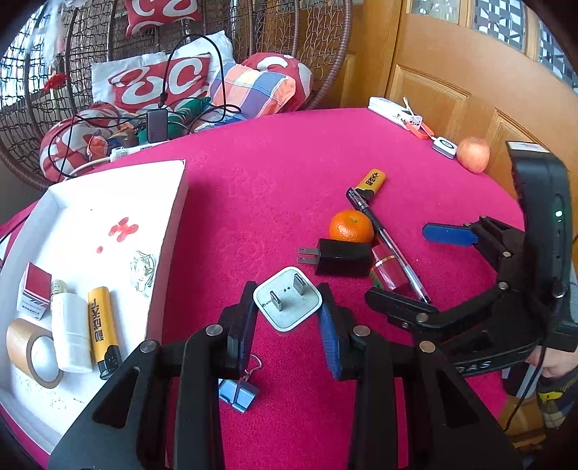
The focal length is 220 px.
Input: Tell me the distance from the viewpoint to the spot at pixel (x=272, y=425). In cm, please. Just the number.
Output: 10.5
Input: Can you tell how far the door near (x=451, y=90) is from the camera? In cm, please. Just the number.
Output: 35.6
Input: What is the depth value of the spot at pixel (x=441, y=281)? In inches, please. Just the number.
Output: 7.1
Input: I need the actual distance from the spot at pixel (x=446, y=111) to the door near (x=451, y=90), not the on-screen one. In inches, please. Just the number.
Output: 2.5
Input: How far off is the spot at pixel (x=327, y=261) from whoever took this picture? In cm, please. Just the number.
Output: 16.6
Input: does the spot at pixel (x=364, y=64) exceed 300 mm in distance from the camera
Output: Yes.
